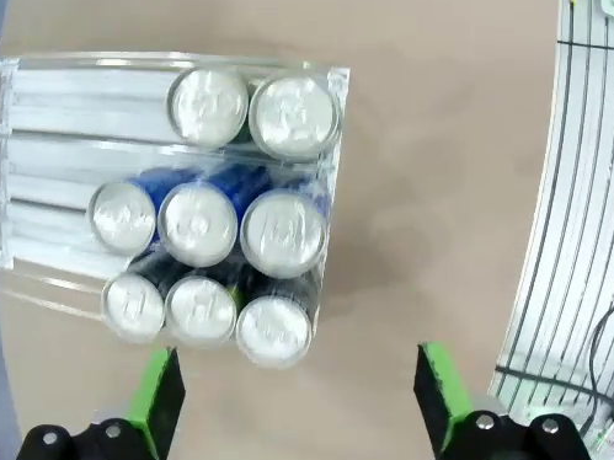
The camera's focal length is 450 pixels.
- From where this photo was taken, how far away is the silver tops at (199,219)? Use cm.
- 26.7 cm.
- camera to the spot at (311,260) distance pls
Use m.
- Depth: 0.268 m.
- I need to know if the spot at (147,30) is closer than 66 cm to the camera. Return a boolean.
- true
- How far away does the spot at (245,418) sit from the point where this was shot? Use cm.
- I'd say 46.0 cm.
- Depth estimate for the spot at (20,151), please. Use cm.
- Its depth is about 40.7 cm.
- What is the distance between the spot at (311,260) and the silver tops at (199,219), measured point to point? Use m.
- Somewhere around 0.073 m.
